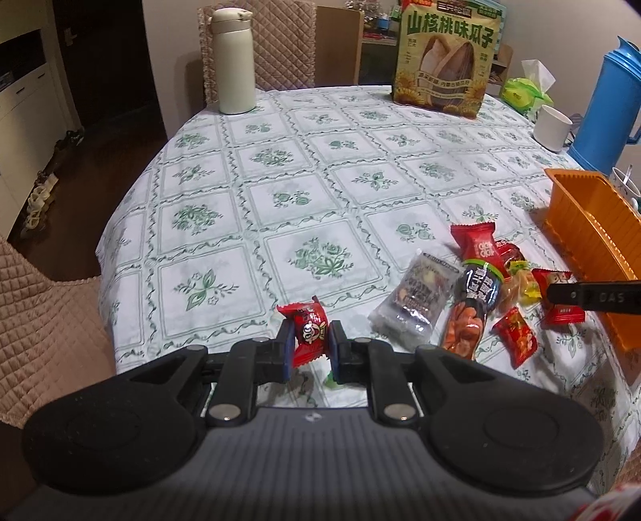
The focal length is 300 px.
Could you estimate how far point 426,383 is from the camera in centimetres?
7.8

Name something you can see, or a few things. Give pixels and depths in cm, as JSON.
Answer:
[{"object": "tablecloth", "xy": [280, 200], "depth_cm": 31.0}, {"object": "small red candy", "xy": [308, 330], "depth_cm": 14.2}]

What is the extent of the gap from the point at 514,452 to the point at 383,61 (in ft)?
5.014

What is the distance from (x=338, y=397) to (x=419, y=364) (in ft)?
0.377

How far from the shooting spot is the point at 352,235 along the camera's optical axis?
0.280 m

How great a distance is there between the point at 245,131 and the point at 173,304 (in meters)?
0.292

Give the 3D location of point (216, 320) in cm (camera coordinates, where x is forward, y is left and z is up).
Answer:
(21.8, 7.4, -5.1)

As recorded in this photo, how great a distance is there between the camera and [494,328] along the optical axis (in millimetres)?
213

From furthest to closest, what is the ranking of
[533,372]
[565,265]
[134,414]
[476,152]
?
[476,152]
[565,265]
[533,372]
[134,414]

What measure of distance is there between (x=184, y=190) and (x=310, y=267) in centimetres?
18.2

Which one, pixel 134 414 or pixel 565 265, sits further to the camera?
pixel 565 265

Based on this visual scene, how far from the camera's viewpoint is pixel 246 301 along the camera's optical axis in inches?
9.06

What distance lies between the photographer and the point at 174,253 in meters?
0.259

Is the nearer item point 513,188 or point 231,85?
point 513,188

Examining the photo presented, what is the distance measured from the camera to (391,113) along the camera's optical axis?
477 mm

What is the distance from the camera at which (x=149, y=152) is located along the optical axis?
1.727 m

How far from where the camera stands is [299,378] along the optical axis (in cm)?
19.2

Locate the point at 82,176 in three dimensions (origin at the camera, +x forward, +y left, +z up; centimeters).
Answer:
(160.0, 162.9, 54.6)
